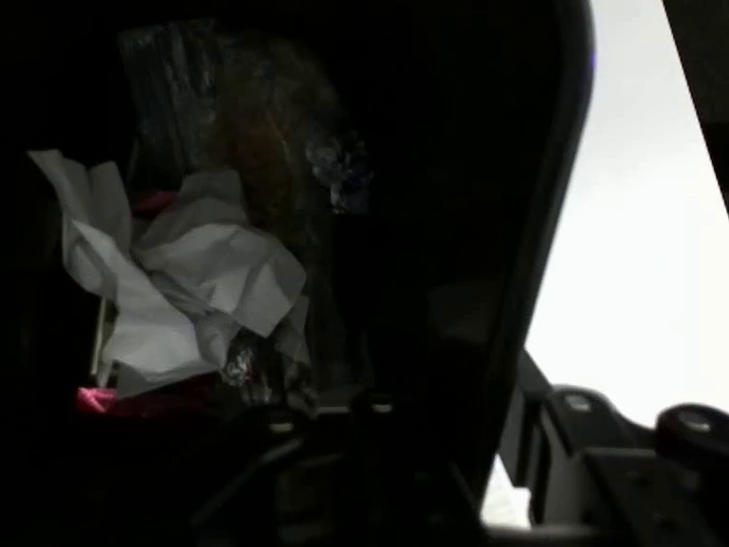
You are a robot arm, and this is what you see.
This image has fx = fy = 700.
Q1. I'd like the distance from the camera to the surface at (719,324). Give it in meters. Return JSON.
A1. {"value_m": 0.313}

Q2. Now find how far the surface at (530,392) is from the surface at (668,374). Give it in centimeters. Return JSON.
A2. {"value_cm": 20.0}

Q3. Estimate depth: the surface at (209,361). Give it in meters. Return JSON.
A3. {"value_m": 0.212}

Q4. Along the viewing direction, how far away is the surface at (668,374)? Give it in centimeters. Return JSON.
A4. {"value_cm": 31.4}

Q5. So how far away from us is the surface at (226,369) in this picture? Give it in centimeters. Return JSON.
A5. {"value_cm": 25.2}

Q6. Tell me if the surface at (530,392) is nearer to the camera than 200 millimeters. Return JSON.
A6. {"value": true}

